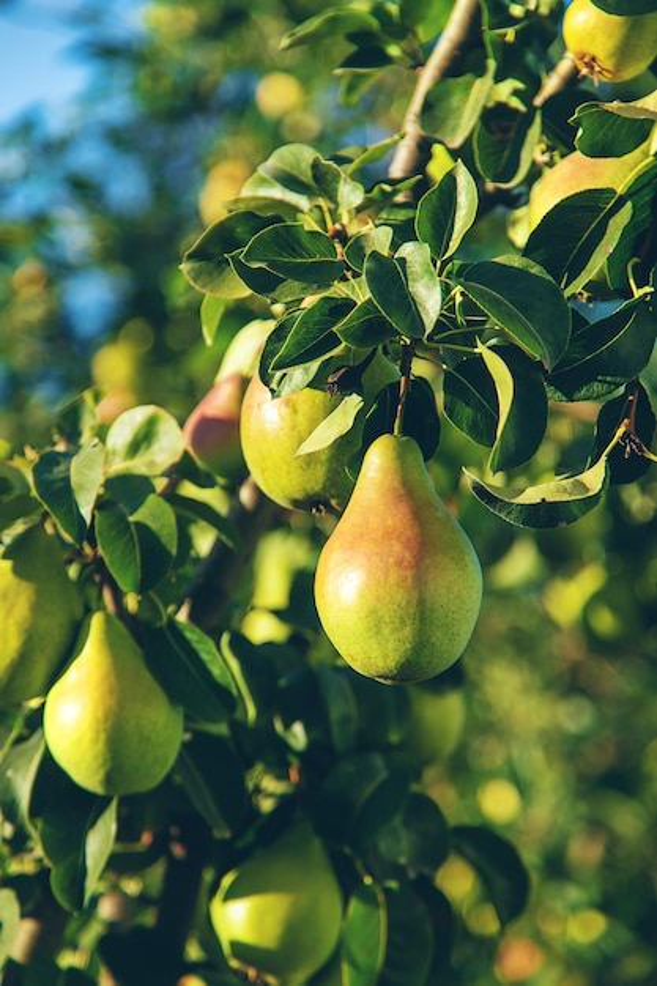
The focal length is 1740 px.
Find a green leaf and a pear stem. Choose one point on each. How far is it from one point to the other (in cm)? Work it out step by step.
Green leaf: pixel (71, 834), depth ≈ 79.7 cm
Pear stem: pixel (404, 385), depth ≈ 68.8 cm
Difference across the image ≈ 24.8 cm
Depth difference = 79.7 − 68.8 = 10.9 cm
Distance = √(difference across the image² + depth difference²) = √(24.8² + 10.9²) = 27.1 cm
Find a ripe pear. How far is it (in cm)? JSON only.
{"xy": [397, 570], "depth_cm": 66.2}
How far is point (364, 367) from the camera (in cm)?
70.7
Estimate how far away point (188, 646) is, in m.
0.79
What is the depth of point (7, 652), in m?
0.75
